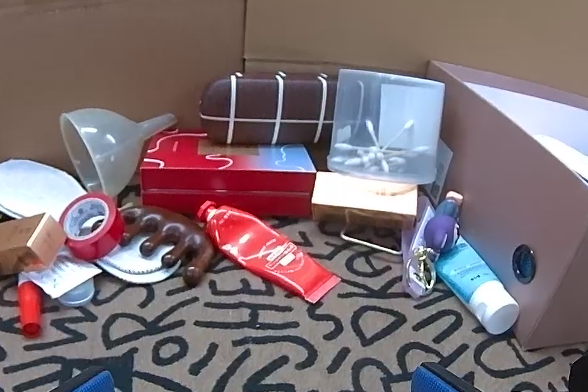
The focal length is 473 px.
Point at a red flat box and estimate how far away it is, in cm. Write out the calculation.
Location: (227, 175)
Opposite edges: (139, 166), (313, 189)
Apparent size = √((313 - 139)² + (189 - 166)²) = 176 px
Real size ≈ 14.0 cm
Distance from the camera = focal length · real size / apparent size = 473 · 14.0 / 176 = 37.6 cm
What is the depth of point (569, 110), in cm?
45.5
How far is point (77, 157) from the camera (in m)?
0.42
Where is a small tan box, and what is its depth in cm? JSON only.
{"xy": [19, 241], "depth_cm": 28.6}
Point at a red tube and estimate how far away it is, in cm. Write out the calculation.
Location: (270, 252)
Opposite edges: (199, 211), (328, 291)
Apparent size = √((328 - 199)² + (291 - 211)²) = 152 px
Real size ≈ 11.5 cm
Distance from the camera = focal length · real size / apparent size = 473 · 11.5 / 152 = 35.8 cm
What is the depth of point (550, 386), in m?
0.26
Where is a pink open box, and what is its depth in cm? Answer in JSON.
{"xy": [581, 264], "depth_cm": 23.9}
